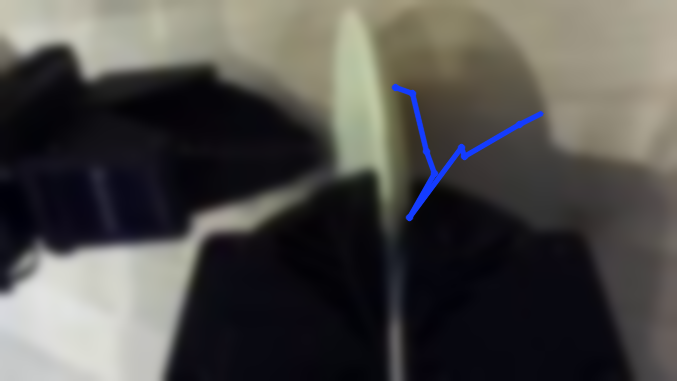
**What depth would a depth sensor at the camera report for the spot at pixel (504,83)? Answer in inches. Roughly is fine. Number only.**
9

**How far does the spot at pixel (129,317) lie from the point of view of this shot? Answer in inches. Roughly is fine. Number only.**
17

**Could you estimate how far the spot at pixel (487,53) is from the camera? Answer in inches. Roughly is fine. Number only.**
9

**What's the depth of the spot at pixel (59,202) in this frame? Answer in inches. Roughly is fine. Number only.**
10

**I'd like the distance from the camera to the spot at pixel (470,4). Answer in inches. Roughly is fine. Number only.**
9

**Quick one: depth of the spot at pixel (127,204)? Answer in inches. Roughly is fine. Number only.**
10

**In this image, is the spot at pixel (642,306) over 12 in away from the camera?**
no

